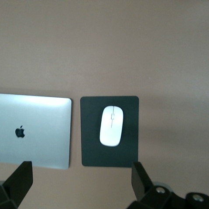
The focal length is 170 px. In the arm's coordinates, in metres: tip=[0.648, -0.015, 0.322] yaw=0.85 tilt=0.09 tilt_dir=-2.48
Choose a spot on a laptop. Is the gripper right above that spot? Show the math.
Laptop: at (21, 130)
Spot straight below the gripper: (98, 120)
Gap right in the image ~ -0.231 m
Gap up in the image ~ -0.029 m
Image right, in the arm's axes = (cos(yaw), sin(yaw)) = (cos(0.85), sin(0.85)) = (0.660, 0.751)
Image up, in the arm's axes = (-sin(yaw), cos(yaw)) = (-0.751, 0.660)
Move = gap right * image right + gap up * image up = -0.231 * (0.660, 0.751) + (-0.029) * (-0.751, 0.660) = (-0.131, -0.193) m
Target = tip + move = (0.648, -0.015) + (-0.131, -0.193) = (0.517, -0.208) m
Length of the move = sqrt((-0.131)**2 + (-0.193)**2) = 0.233 m
Lined up (within 0.02 m)? 0.233 >= 0.02, so no
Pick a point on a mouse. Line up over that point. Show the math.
Mouse: at (111, 125)
Spot straight below the gripper: (98, 120)
Gap right in the image ~ 0.035 m
Gap up in the image ~ -0.013 m
Image right, in the arm's axes = (cos(yaw), sin(yaw)) = (cos(0.85), sin(0.85)) = (0.660, 0.751)
Image up, in the arm's axes = (-sin(yaw), cos(yaw)) = (-0.751, 0.660)
Move = gap right * image right + gap up * image up = 0.035 * (0.660, 0.751) + (-0.013) * (-0.751, 0.660) = (0.033, 0.018) m
Target = tip + move = (0.648, -0.015) + (0.033, 0.018) = (0.681, 0.003) m
Length of the move = sqrt(0.033**2 + 0.018**2) = 0.038 m
Lined up already (within 0.02 m)? 0.038 >= 0.02, so no
